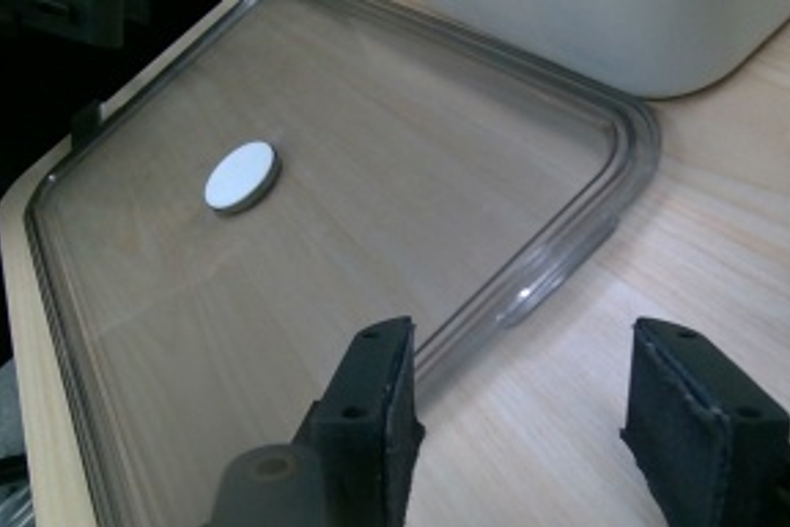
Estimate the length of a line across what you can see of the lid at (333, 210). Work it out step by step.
Real span: about 20.6 cm
Edges: (79, 440), (512, 50)
Span in pixels = sqrt((512 - 79)^2 + (440 - 50)^2) = 583 px
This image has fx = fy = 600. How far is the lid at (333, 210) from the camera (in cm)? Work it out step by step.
Distance from the camera = focal length * real span / span in pixels = 600 * 20.6 / 583 = 21.2 cm
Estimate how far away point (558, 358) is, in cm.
15.3
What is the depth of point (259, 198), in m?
0.242
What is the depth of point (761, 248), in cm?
14.5
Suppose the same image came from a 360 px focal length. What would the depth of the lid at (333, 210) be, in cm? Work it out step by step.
Distance from the camera = focal length * real span / span in pixels = 360 * 20.6 / 583 = 12.7 cm
